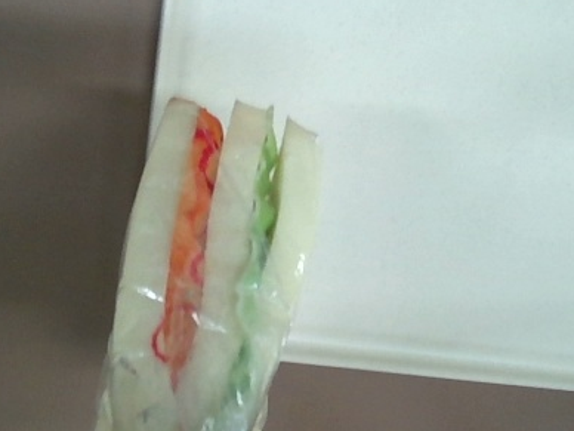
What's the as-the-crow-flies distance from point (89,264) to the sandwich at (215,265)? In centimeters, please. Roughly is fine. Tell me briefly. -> Roughly 20 centimetres in a straight line.
